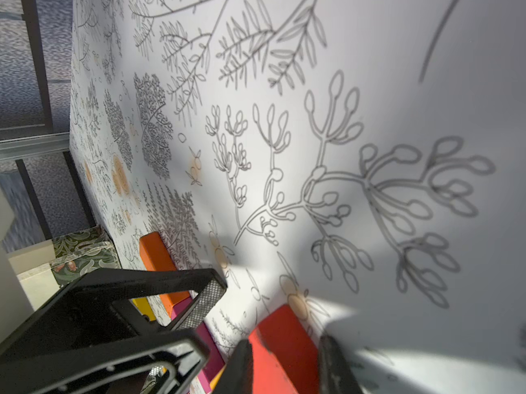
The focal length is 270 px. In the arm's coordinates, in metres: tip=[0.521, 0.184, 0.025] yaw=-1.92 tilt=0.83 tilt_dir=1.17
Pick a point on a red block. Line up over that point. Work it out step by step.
Red block: pixel (284, 328)
Going straight down, the gripper lands at: (286, 351)
Offset right in the picture ≈ -0.005 m
Offset up in the picture ≈ 0.003 m
Picture right, in the arm's axes = (cos(yaw), sin(yaw)) = (cos(-1.92), sin(-1.92)) = (-0.342, -0.940)
Picture up, in the arm's axes = (-sin(yaw), cos(yaw)) = (0.940, -0.342)
Move = offset right · picture right + offset up · picture up = -0.005 · (-0.342, -0.940) + 0.003 · (0.940, -0.342) = (0.005, 0.004) m
Goal = tip + move = (0.521, 0.184) + (0.005, 0.004) = (0.526, 0.188) m
Length of the move = √(0.005² + 0.004²) = 0.006 m
Lined up to begin with (within 0.02 m)? 0.006 < 0.02, so yes
